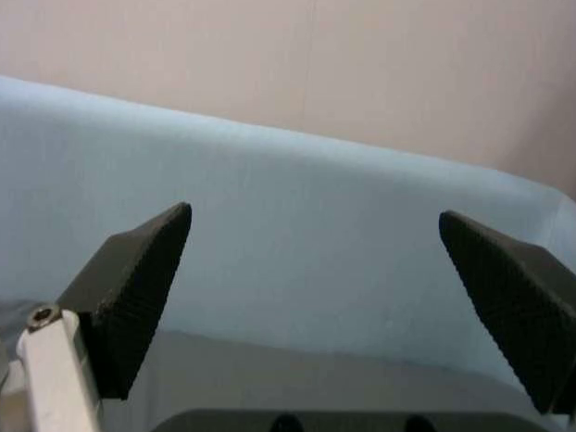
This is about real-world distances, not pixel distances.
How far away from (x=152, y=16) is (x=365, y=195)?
1.234 feet

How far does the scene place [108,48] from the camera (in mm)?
464

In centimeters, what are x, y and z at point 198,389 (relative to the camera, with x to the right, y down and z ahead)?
(-11.9, 17.4, 39.9)

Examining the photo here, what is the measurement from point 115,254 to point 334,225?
0.32 metres

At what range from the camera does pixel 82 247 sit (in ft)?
1.27

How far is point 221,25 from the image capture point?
1.502 ft

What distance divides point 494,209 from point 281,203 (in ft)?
0.89

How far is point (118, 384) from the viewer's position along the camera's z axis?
0.08 meters

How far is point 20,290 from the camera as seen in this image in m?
0.40

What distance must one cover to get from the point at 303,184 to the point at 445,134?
28.5 centimetres

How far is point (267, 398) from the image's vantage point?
39.7 centimetres

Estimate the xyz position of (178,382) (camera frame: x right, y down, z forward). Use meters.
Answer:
(-0.148, 0.168, 0.404)

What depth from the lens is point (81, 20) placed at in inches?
18.04

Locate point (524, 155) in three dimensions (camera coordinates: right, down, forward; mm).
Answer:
(407, -78, 514)

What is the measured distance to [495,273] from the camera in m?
0.10

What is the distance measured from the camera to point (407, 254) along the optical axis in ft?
1.29

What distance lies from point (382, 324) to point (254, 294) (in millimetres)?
181

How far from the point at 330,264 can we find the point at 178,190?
0.677 ft
